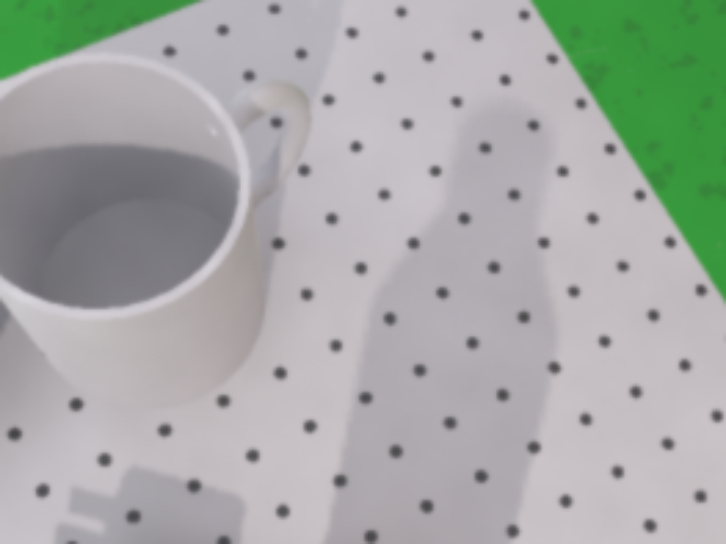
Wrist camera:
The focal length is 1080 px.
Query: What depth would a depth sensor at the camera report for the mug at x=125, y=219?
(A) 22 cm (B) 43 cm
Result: B
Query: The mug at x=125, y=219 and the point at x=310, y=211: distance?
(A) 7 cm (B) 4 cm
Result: A
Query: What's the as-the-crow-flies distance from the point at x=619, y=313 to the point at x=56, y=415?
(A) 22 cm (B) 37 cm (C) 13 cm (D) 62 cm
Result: A
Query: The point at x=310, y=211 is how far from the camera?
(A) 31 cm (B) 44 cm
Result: B
